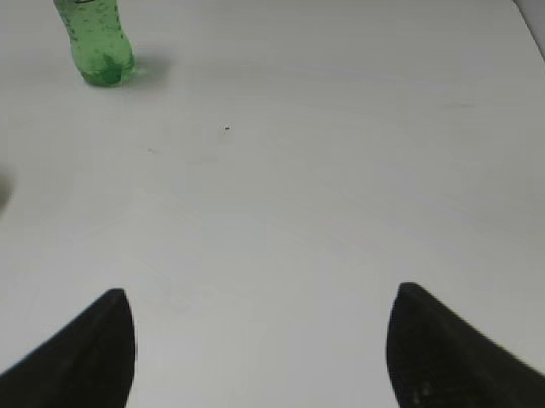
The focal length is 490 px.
Reaching the green soda bottle seen at [101, 49] means the fingers travel 0.15 metres left, 0.03 metres up and 0.41 metres forward.
